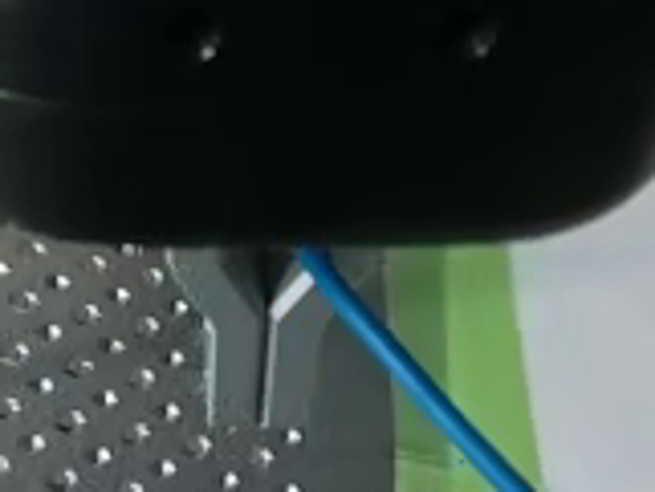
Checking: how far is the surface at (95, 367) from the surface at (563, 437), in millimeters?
about 161 millimeters
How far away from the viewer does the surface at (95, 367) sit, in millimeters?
about 376 millimeters
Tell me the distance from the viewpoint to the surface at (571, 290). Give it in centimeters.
about 47.0 centimeters
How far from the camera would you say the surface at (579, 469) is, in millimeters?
about 421 millimeters
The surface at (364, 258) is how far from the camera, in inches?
about 17.3 inches
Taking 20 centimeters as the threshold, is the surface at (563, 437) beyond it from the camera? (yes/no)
yes
